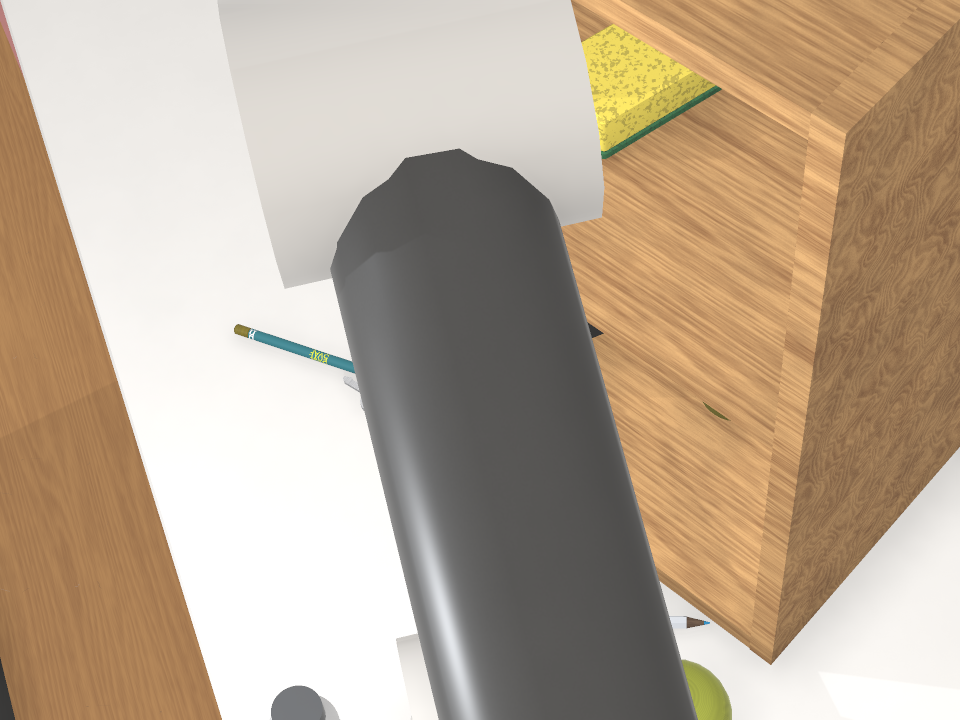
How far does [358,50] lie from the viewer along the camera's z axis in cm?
52.9

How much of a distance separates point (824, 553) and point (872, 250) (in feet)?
1.013

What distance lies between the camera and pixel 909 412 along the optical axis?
3.497ft

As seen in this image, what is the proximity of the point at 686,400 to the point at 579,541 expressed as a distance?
0.749m

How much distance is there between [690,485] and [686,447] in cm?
2.9

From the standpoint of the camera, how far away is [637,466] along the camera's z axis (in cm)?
122.0

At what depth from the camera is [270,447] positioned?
1268 mm

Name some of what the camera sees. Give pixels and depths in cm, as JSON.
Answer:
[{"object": "pen", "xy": [294, 348], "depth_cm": 130.3}]

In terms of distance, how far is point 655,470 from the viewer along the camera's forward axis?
121.7 centimetres

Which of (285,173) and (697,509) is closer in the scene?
(285,173)

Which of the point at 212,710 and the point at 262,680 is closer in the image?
the point at 262,680

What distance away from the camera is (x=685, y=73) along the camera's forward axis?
3.388ft

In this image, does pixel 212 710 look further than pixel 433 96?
Yes

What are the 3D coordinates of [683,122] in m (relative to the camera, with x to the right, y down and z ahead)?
(0.115, -0.135, 1.056)

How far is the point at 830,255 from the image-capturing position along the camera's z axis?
31.33 inches

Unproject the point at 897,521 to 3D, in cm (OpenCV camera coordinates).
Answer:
(27.0, 10.4, 120.3)

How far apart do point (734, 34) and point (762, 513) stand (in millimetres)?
499

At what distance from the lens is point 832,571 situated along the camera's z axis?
3.747ft
